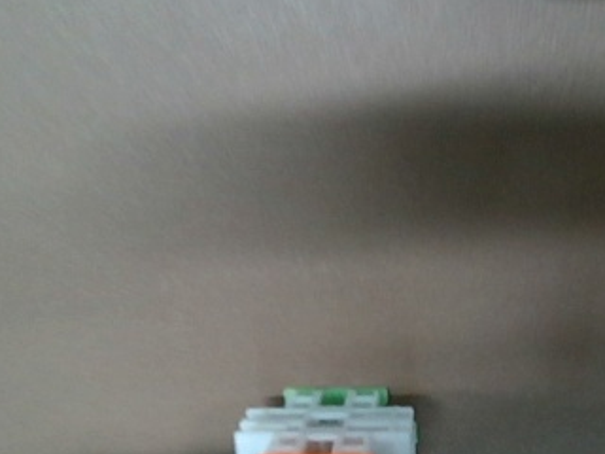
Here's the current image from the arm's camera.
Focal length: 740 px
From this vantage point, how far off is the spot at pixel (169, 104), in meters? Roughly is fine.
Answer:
Close to 0.16 m.
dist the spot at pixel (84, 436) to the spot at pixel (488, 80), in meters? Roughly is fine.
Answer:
My estimate is 0.13 m.
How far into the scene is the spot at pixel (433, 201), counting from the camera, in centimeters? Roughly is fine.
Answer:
The camera is 15 cm from the spot at pixel (433, 201).
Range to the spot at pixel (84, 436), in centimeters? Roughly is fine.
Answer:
Its depth is about 18 cm.
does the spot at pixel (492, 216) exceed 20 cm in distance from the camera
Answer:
no
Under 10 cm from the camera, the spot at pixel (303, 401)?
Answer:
no
